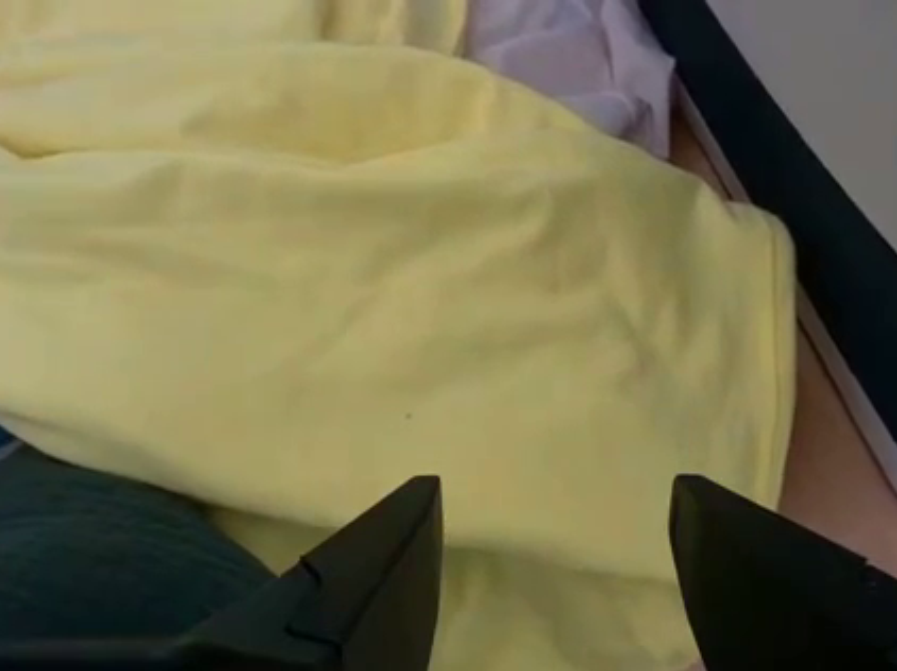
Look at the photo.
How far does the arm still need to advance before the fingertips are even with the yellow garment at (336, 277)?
Looks like 12.2cm.

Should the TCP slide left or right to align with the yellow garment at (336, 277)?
The yellow garment at (336, 277)? left.

